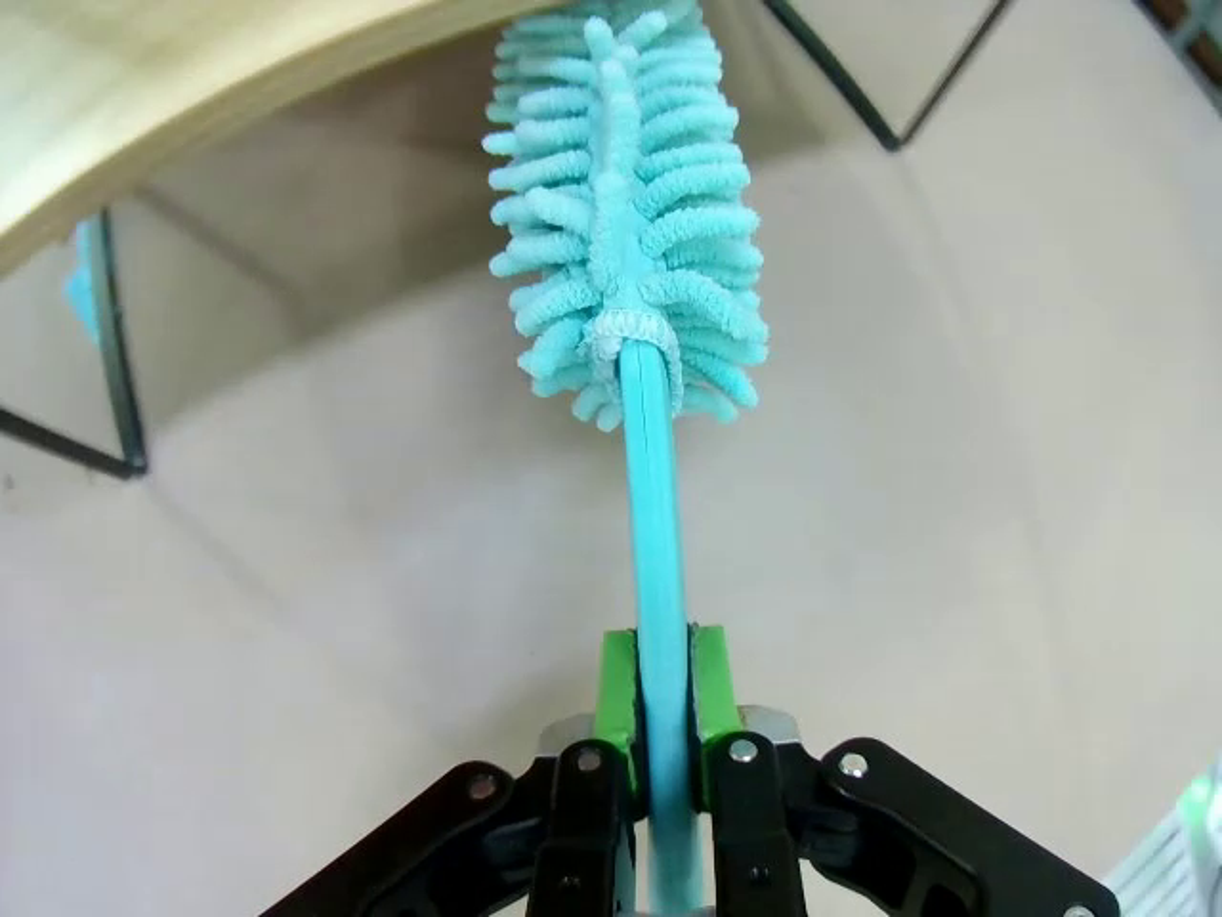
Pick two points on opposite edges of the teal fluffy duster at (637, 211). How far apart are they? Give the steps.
Physical size ~ 5.6 cm
Edges: (495, 223), (739, 203)
Apparent size = sqrt((739 - 495)**2 + (223 - 203)**2) = 245 px
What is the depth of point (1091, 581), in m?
0.281
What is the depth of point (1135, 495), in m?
0.292
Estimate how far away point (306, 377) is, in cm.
27.1
